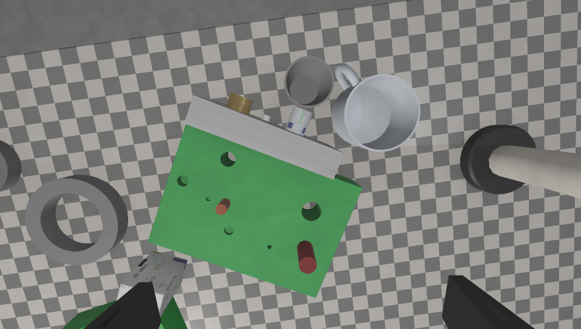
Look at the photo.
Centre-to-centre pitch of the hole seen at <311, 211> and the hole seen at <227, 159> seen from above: 11.5 cm
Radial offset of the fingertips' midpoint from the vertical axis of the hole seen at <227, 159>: 6.9 cm
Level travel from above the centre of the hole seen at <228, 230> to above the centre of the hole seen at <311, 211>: 10.1 cm
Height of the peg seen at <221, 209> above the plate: 2.3 cm
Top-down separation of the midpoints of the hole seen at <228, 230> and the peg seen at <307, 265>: 9.4 cm
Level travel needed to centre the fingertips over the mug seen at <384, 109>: 11.5 cm
